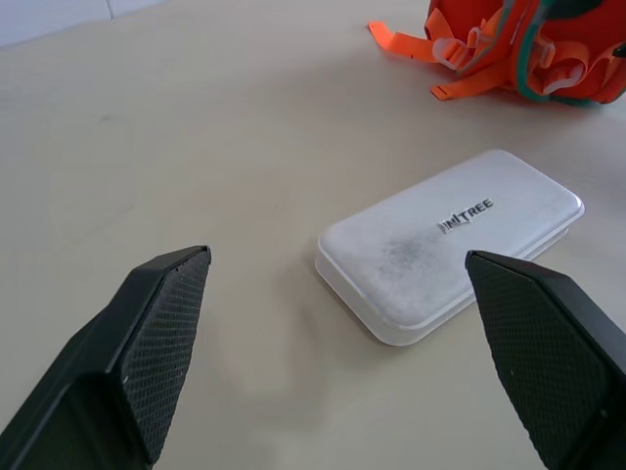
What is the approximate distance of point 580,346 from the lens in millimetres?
62

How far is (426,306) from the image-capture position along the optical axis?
17.1 centimetres

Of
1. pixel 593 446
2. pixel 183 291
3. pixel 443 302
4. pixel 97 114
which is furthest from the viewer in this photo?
pixel 97 114

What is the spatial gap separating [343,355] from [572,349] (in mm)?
129

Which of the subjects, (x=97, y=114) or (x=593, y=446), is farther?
(x=97, y=114)

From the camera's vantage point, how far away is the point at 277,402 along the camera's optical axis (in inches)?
6.58

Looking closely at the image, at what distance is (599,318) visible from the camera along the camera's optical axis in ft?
0.21

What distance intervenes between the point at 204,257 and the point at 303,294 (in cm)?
11.0

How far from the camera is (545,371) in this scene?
2.79 inches

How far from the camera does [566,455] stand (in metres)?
0.06

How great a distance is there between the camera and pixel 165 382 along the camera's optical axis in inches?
2.86

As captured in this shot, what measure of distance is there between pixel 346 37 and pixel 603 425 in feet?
1.49

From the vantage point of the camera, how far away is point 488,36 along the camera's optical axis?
13.02 inches

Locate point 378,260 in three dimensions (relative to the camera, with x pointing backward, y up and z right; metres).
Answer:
(-0.186, -0.012, 0.031)

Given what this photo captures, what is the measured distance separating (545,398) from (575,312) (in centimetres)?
1.8

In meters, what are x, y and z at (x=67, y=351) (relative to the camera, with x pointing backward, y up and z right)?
(-0.059, -0.018, -0.038)

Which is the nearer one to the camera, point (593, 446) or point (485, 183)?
point (593, 446)

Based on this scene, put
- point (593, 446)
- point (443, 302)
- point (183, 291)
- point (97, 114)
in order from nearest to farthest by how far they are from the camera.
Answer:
point (593, 446) → point (183, 291) → point (443, 302) → point (97, 114)

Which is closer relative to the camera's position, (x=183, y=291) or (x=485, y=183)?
(x=183, y=291)

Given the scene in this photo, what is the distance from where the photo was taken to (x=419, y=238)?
198 millimetres

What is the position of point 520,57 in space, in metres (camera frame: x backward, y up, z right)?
(-0.324, 0.153, 0.177)

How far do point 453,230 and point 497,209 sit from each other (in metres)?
0.04

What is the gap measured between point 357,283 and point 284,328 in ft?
0.14
